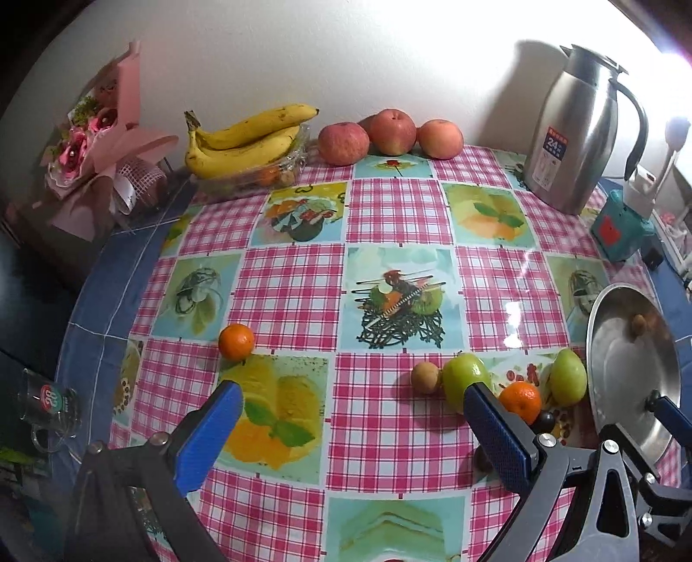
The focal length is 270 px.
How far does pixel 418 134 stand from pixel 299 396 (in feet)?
1.326

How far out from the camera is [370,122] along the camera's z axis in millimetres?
362

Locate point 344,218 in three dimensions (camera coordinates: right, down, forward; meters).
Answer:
(-0.008, -0.104, 0.311)

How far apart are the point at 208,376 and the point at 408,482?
213mm

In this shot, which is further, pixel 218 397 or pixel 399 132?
pixel 399 132

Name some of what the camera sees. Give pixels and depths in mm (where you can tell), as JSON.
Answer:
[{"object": "green fruit", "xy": [465, 382]}, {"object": "small brown fruit", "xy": [425, 377], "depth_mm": 198}, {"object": "checked tablecloth", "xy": [398, 207], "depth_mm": 311}, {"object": "lone tangerine", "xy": [235, 342], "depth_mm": 223}]

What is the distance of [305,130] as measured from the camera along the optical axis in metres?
0.351

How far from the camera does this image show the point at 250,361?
0.242 m

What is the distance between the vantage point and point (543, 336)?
0.219 metres

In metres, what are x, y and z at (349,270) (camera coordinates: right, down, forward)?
(-0.001, -0.035, 0.277)

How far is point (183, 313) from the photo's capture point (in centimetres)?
27.7

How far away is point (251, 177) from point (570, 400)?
469 millimetres

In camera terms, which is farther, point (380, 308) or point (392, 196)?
point (392, 196)

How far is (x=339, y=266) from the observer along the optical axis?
282 millimetres

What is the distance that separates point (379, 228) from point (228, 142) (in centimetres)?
27.6

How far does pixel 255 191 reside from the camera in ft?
1.187

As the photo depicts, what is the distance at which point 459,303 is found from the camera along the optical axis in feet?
0.809
